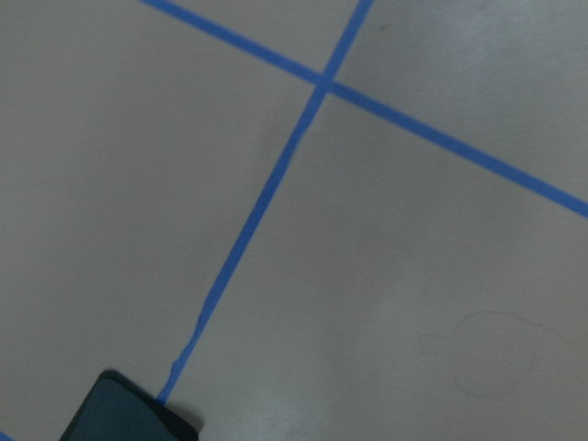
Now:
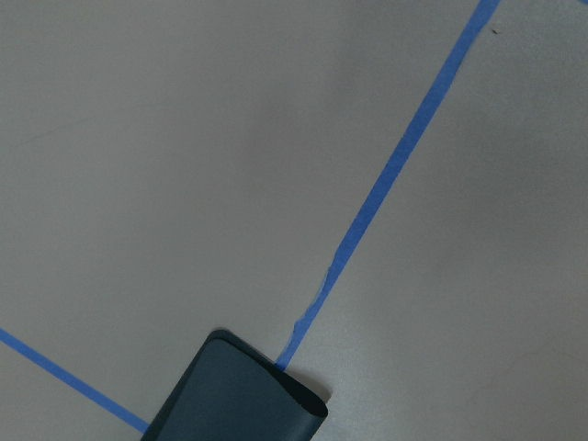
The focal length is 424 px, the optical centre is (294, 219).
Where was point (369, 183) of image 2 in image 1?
[229, 245]
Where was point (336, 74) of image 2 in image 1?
[202, 160]
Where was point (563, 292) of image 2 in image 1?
[380, 331]
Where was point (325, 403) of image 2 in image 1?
[198, 433]
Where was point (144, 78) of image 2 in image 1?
[50, 159]
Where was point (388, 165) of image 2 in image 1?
[243, 231]
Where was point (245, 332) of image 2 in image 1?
[131, 372]
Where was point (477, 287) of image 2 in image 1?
[315, 328]
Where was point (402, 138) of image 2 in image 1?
[253, 209]
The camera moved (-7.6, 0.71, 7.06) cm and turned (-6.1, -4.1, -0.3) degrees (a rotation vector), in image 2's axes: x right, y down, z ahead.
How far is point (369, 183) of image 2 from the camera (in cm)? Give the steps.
In image 1: (229, 245)
Lens distortion: small
With the camera's turn undone = (229, 245) rotated by (6.1, 4.1, 0.3) degrees = (260, 200)
Shift in x = 260 - 369 = -109 px
Pixels from centre = 260 - 294 = -34 px
Depth = (focal length * move right - pixels from centre * move ahead) / shift = (424 * (-7.6) - (-34) * 7.06) / (-109) = (-3222.4 - (-240.04)) / (-109) = -2982.36 / (-109) = 27.4 cm
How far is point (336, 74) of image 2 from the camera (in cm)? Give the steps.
In image 1: (202, 160)
Lens distortion: small
With the camera's turn undone = (202, 160) rotated by (6.1, 4.1, 0.3) degrees = (232, 114)
Shift in x = 232 - 336 = -104 px
Pixels from centre = 232 - 294 = -62 px
Depth = (focal length * move right - pixels from centre * move ahead) / shift = (424 * (-7.6) - (-62) * 7.06) / (-104) = (-3222.4 - (-437.72)) / (-104) = -2784.68 / (-104) = 26.8 cm
